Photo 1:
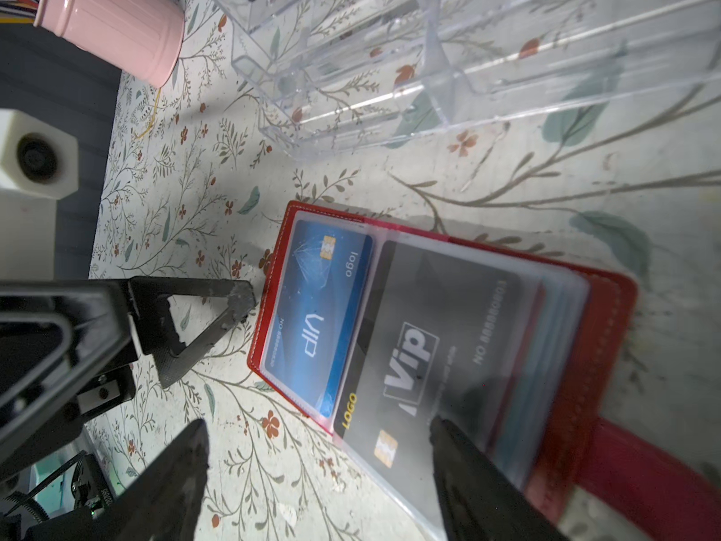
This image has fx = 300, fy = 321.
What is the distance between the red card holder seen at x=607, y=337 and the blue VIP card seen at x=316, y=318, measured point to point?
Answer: About 4.2 inches
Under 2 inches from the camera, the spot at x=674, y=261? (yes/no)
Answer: No
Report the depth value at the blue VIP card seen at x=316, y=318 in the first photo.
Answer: About 5.8 inches
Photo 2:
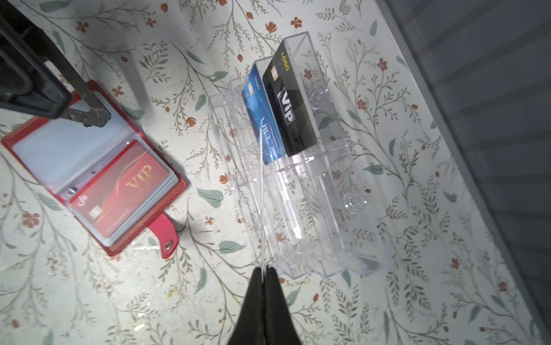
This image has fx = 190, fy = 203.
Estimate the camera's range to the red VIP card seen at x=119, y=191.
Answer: About 8.1 inches
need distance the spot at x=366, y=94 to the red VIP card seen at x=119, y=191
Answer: About 13.5 inches
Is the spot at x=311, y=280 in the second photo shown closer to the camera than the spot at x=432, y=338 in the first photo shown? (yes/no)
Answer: No
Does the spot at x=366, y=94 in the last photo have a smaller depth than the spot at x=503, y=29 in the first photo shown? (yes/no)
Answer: No
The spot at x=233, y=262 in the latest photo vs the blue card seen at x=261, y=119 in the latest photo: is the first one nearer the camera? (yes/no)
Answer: No
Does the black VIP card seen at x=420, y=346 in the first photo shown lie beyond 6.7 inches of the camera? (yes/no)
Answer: No
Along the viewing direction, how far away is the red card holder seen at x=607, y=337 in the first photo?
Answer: About 3.9 inches
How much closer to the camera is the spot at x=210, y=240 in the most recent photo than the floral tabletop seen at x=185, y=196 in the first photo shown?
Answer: 1.9 inches
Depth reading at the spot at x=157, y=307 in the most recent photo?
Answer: About 8.3 inches
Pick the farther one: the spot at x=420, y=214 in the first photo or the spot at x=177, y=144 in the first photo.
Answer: The spot at x=177, y=144 in the first photo
